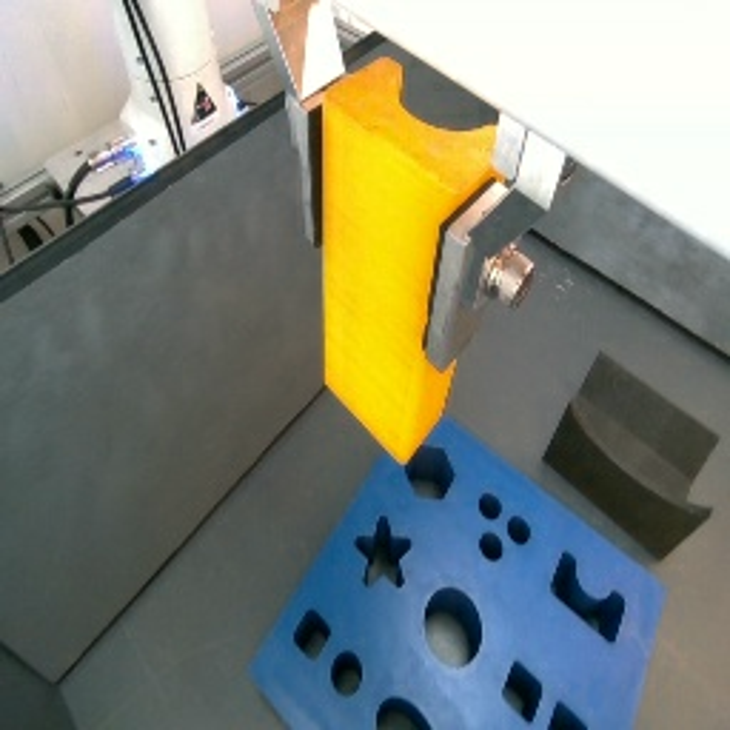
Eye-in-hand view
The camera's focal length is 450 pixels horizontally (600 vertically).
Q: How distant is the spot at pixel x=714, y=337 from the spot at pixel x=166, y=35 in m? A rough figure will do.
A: 0.67 m
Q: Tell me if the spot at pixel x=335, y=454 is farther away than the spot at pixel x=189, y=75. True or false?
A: false
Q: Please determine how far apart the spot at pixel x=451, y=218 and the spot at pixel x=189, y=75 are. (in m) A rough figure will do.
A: 0.53 m
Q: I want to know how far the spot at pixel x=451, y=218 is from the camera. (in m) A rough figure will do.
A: 0.11 m
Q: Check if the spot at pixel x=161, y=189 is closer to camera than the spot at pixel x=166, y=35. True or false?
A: true
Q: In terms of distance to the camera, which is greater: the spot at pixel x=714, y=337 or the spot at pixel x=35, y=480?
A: the spot at pixel x=714, y=337
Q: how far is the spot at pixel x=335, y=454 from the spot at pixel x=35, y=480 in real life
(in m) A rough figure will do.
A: 0.26 m
